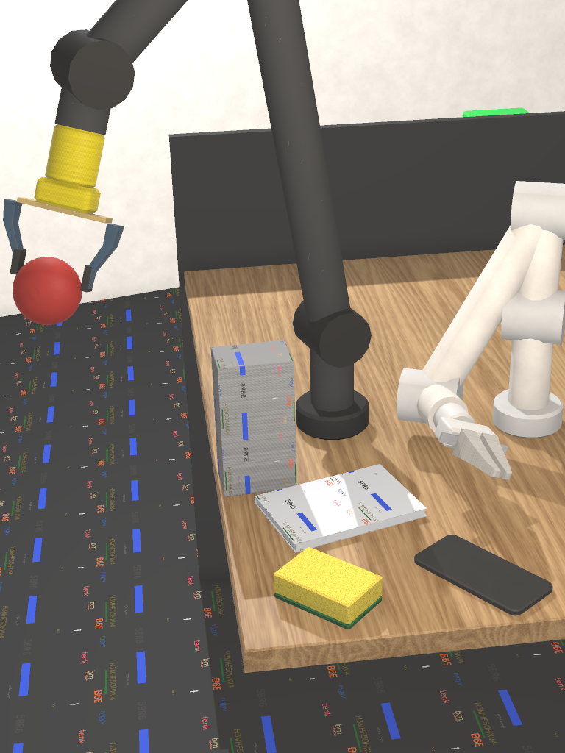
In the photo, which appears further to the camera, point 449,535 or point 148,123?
point 148,123

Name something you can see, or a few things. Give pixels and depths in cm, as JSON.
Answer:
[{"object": "box", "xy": [254, 417], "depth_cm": 146.5}, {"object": "phone", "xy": [484, 574], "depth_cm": 132.9}]

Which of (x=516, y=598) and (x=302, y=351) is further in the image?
(x=302, y=351)

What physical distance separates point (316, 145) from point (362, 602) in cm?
55.9

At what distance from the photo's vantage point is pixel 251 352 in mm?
1468

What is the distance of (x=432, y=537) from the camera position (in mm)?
1412

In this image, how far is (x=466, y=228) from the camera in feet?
7.435

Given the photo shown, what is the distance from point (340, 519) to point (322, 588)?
0.170 meters

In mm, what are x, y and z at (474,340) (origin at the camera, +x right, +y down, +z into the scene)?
(251, -48, 1569)

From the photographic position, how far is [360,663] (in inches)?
89.72

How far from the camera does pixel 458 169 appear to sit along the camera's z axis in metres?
2.214

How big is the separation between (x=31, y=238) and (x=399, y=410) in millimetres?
2454

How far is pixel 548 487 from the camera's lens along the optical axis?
4.941 ft

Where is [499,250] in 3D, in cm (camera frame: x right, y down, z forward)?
(28.4, -16.5, 156.3)

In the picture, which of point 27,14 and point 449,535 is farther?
point 27,14

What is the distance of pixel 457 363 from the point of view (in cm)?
157.4

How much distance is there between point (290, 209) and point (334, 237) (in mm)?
69

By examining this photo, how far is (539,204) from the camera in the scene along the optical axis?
1.531 metres
